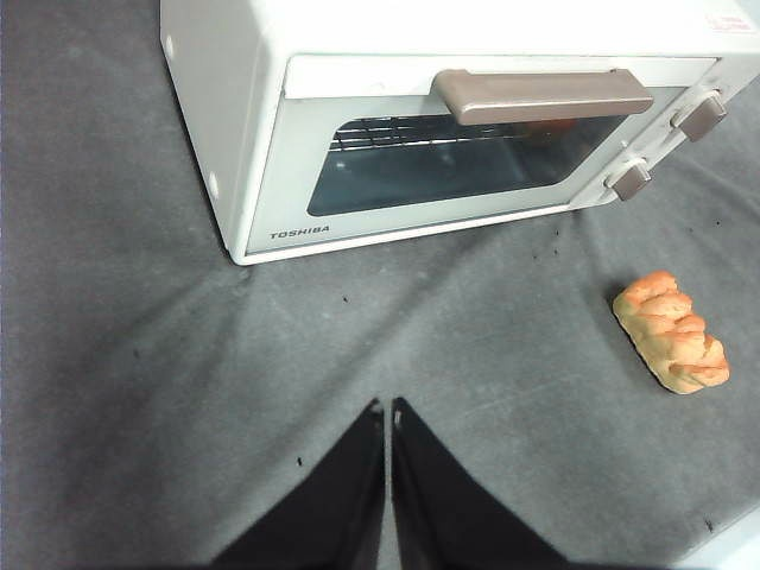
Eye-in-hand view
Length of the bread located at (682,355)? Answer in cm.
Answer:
10.2 cm
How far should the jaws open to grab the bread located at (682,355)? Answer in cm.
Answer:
5.6 cm
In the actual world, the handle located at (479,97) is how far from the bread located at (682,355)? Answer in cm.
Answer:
30.5 cm
